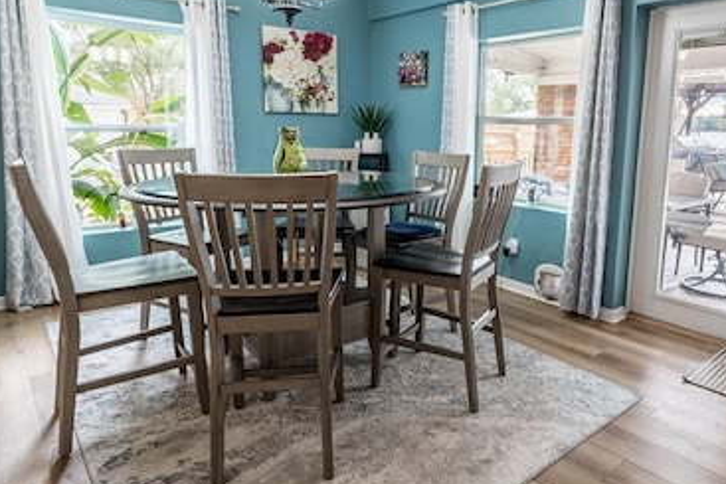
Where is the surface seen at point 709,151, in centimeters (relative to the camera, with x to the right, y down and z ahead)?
(199, -52, 263)

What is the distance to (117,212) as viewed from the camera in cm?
395

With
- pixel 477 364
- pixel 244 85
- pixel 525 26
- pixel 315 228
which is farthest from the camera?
pixel 244 85

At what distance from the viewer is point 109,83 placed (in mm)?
3821

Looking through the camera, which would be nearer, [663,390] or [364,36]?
[663,390]

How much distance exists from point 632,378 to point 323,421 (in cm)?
155

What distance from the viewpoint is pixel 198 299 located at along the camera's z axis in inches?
84.7

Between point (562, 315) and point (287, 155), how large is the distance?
79.4 inches

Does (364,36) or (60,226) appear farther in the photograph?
(364,36)

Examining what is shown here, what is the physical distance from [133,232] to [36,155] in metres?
0.78

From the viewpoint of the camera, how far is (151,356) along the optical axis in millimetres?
2811

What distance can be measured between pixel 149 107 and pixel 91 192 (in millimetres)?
730

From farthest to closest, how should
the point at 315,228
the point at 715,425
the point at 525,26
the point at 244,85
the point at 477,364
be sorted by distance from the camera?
the point at 244,85, the point at 525,26, the point at 477,364, the point at 715,425, the point at 315,228

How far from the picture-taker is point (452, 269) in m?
2.16

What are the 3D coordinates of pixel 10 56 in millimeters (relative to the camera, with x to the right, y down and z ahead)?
(-2035, -1114, 3248)

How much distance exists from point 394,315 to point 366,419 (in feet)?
1.79

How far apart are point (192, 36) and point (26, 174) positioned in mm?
2264

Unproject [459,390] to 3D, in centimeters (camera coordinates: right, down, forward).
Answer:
(46, 67, 235)

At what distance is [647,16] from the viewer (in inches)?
108

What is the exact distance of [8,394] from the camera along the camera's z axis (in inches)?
99.5

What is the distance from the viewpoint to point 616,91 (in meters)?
2.82

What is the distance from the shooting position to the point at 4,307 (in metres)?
3.56

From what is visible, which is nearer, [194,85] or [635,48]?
[635,48]
